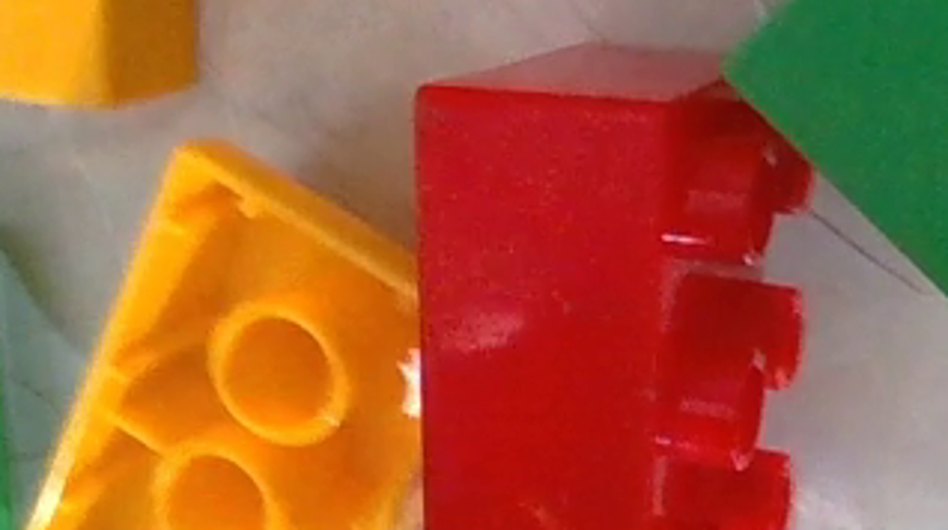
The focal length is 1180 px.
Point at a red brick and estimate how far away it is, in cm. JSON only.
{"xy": [555, 418], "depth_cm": 8.8}
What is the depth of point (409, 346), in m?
0.11
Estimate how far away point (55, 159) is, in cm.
12.9
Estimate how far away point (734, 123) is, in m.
0.09
